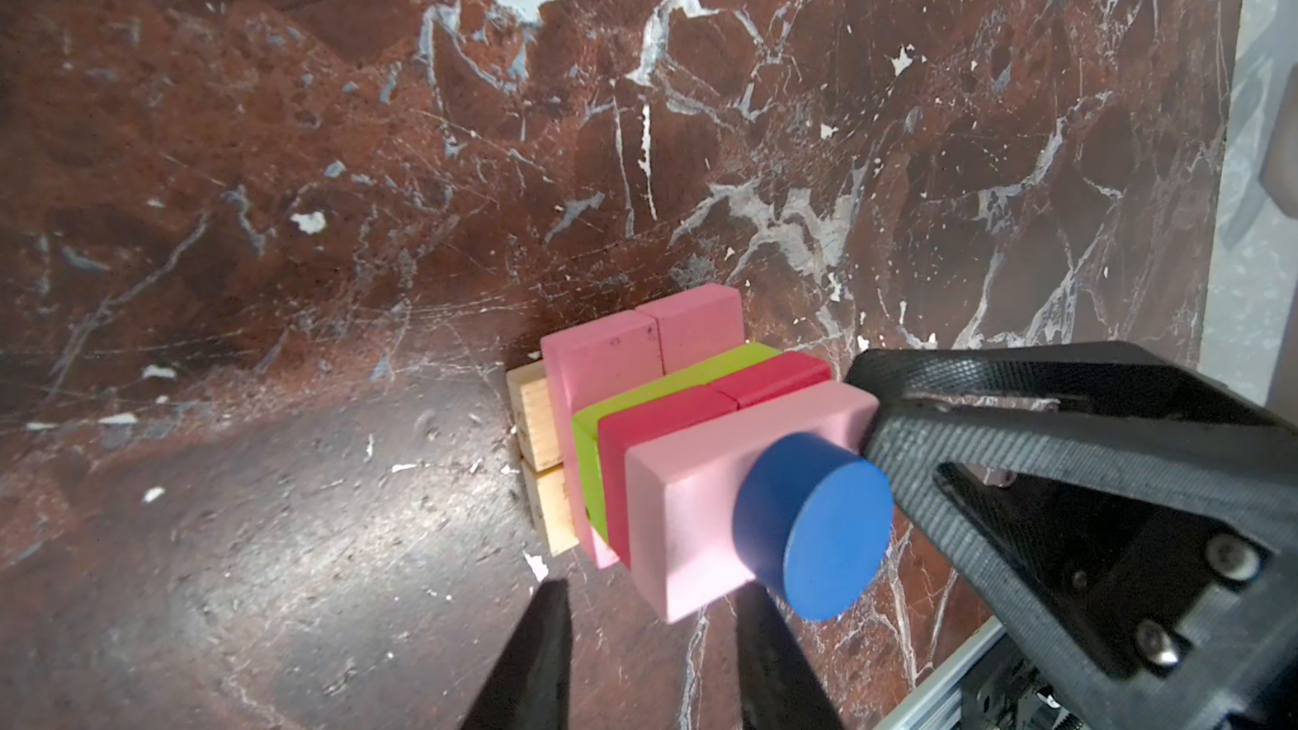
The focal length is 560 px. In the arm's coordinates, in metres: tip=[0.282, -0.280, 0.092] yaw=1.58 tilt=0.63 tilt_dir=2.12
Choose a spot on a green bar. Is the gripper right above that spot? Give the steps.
Green bar: at (687, 377)
Going straight down, the gripper lands at: (504, 447)
Offset right in the image ~ 0.037 m
Offset up in the image ~ 0.024 m
Image right, in the arm's axes = (cos(yaw), sin(yaw)) = (cos(1.58), sin(1.58)) = (-0.009, 1.000)
Image up, in the arm's axes = (-sin(yaw), cos(yaw)) = (-1.000, -0.009)
Move = offset right * image right + offset up * image up = 0.037 * (-0.009, 1.000) + 0.024 * (-1.000, -0.009) = (-0.024, 0.037) m
Target = tip + move = (0.282, -0.280) + (-0.024, 0.037) = (0.258, -0.243) m
Length of the move = sqrt((-0.024)**2 + 0.037**2) = 0.044 m
Lined up (within 0.02 m)? 0.044 >= 0.02, so no
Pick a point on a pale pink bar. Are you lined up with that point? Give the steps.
Pale pink bar: at (696, 492)
Going straight down, the gripper lands at: (504, 447)
Offset right in the image ~ 0.013 m
Offset up in the image ~ 0.015 m (measured parallel to the ground, though from here the point appears below the landing spot)
Image right, in the arm's axes = (cos(yaw), sin(yaw)) = (cos(1.58), sin(1.58)) = (-0.009, 1.000)
Image up, in the arm's axes = (-sin(yaw), cos(yaw)) = (-1.000, -0.009)
Move = offset right * image right + offset up * image up = 0.013 * (-0.009, 1.000) + 0.015 * (-1.000, -0.009) = (-0.015, 0.013) m
Target = tip + move = (0.282, -0.280) + (-0.015, 0.013) = (0.267, -0.267) m
Length of the move = sqrt((-0.015)**2 + 0.013**2) = 0.01985 m
Lined up (within 0.02 m)? 0.01985 < 0.02, so yes
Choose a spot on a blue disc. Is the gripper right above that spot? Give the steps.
Blue disc: at (815, 527)
Going straight down, the gripper lands at: (504, 447)
Offset right in the image ~ 0.029 m
Offset up in the image ~ 0.011 m (measured parallel to the ground, though from here the point appears below the landing spot)
Image right, in the arm's axes = (cos(yaw), sin(yaw)) = (cos(1.58), sin(1.58)) = (-0.009, 1.000)
Image up, in the arm's axes = (-sin(yaw), cos(yaw)) = (-1.000, -0.009)
Move = offset right * image right + offset up * image up = 0.029 * (-0.009, 1.000) + 0.011 * (-1.000, -0.009) = (-0.011, 0.029) m
Target = tip + move = (0.282, -0.280) + (-0.011, 0.029) = (0.271, -0.251) m
Length of the move = sqrt((-0.011)**2 + 0.029**2) = 0.031 m
Lined up (within 0.02 m)? 0.031 >= 0.02, so no
